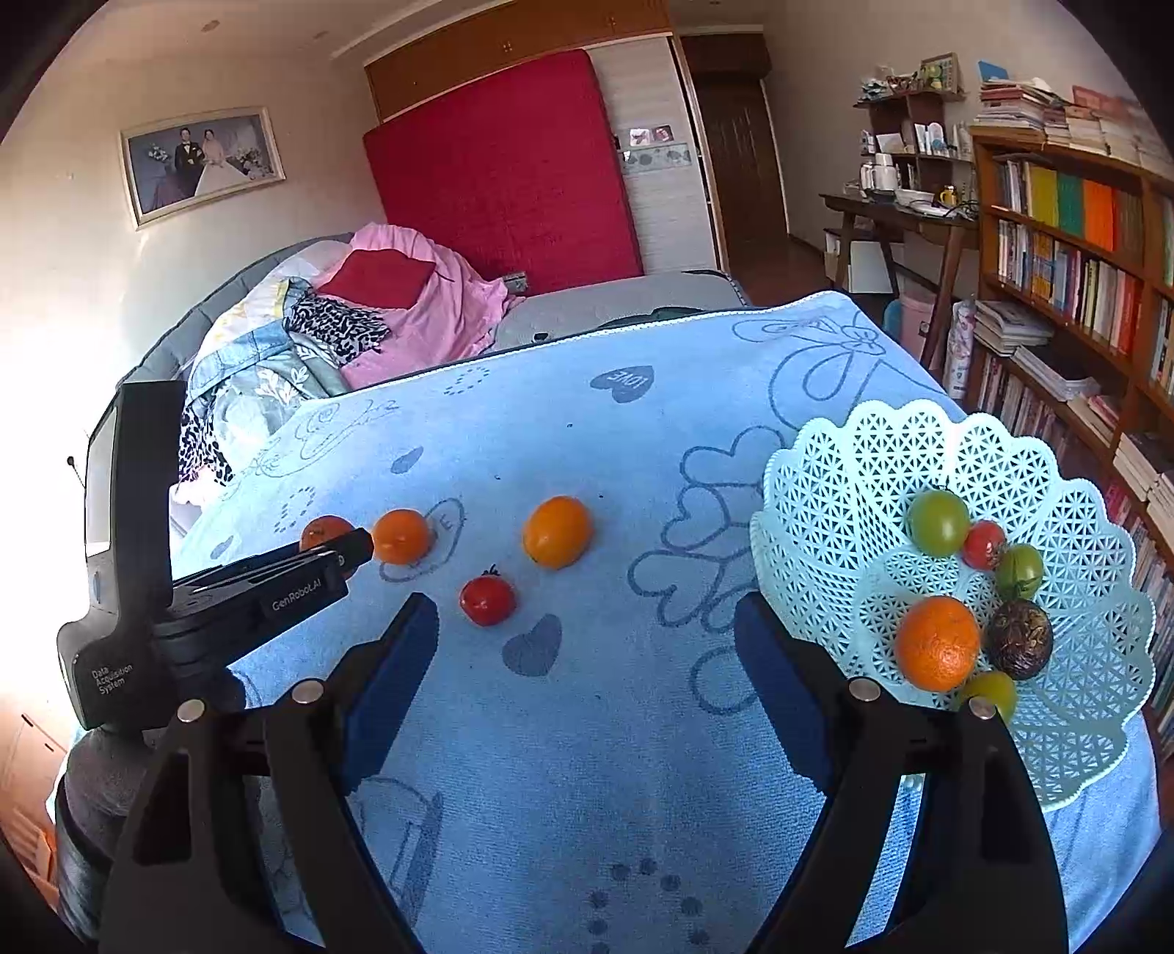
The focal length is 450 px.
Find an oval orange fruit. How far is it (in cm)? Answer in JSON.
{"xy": [401, 534], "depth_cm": 27.4}
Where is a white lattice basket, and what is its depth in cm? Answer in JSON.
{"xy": [837, 564], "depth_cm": 18.7}
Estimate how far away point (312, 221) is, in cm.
208.2
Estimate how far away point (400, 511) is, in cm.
28.6
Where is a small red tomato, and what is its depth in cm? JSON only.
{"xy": [486, 597], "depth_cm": 22.6}
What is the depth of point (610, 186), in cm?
247.8
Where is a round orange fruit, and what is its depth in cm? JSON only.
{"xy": [939, 637], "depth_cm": 12.0}
